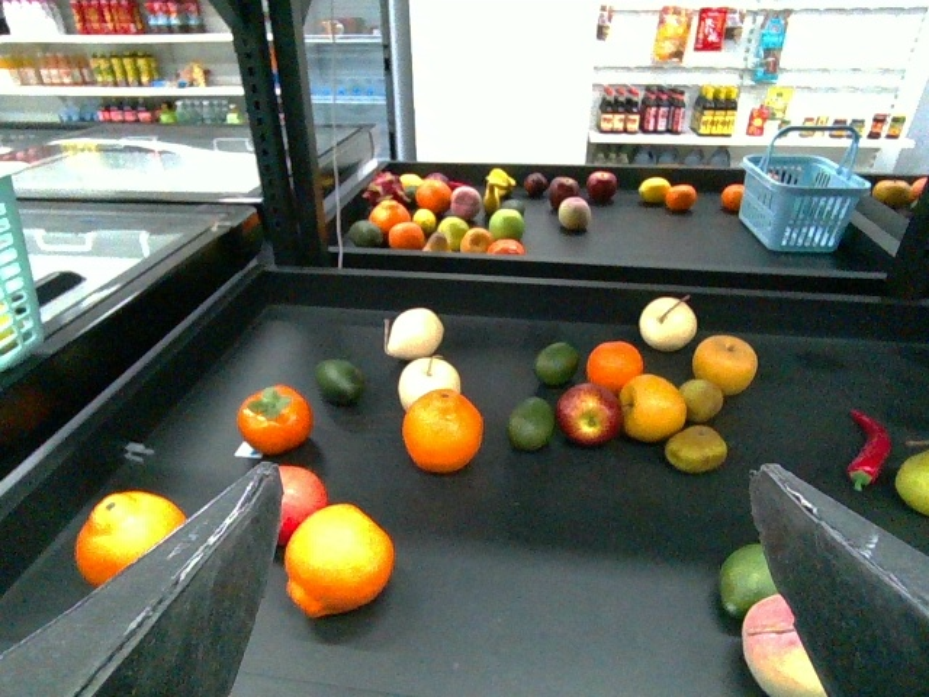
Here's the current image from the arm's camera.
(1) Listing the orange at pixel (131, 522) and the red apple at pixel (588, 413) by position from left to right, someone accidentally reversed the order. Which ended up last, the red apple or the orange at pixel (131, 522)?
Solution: the orange
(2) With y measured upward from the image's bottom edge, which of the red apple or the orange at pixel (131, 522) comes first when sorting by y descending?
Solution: the red apple
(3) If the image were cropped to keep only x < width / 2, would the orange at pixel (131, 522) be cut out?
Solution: no
